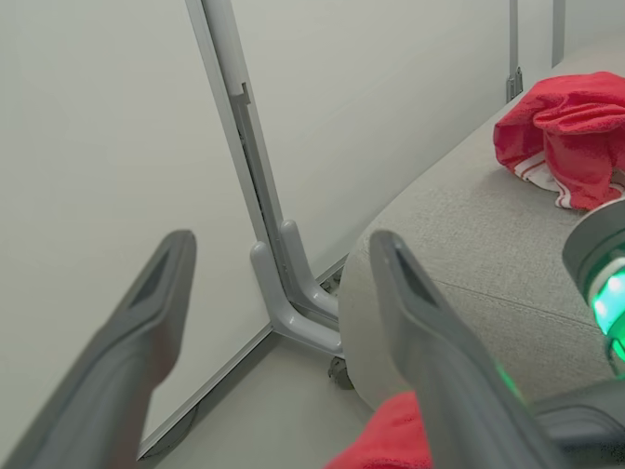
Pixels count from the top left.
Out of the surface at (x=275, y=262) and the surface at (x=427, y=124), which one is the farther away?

the surface at (x=427, y=124)

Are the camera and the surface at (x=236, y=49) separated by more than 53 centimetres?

yes

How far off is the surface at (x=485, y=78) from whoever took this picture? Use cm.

139.9 centimetres

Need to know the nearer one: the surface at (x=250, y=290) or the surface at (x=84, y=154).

the surface at (x=84, y=154)

